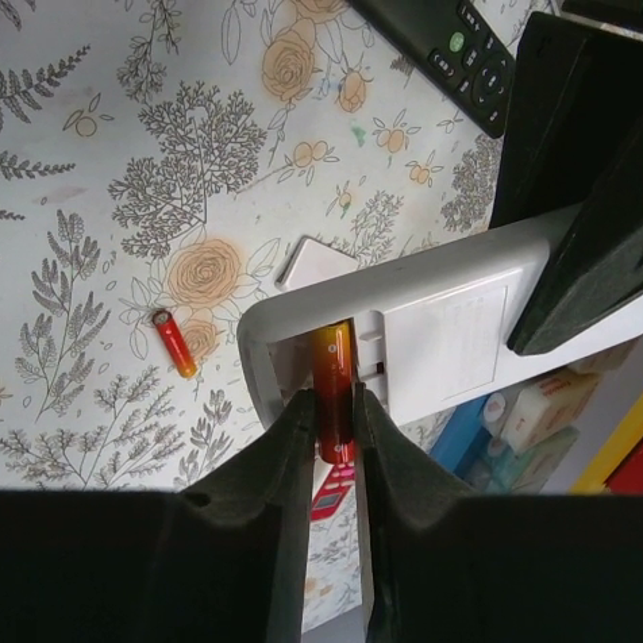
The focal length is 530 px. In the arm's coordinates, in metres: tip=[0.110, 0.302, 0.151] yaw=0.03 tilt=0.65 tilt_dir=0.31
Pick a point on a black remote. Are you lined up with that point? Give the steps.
Black remote: at (442, 34)
Going straight down, the gripper lands at: (154, 210)
Error right in the image ≈ 0.150 m
Error up in the image ≈ 0.056 m
Image right, in the arm's axes = (cos(yaw), sin(yaw)) = (cos(0.03), sin(0.03)) = (1.000, 0.030)
Image up, in the arm's axes = (-sin(yaw), cos(yaw)) = (-0.030, 1.000)
Move = error right * image right + error up * image up = 0.150 * (1.000, 0.030) + 0.056 * (-0.030, 1.000) = (0.148, 0.060) m
Goal = tip + move = (0.110, 0.302) + (0.148, 0.060) = (0.258, 0.362) m
Distance to move = sqrt(0.148^2 + 0.060^2) = 0.160 m
Lined up (within 0.02 m)? 0.160 >= 0.02, so no
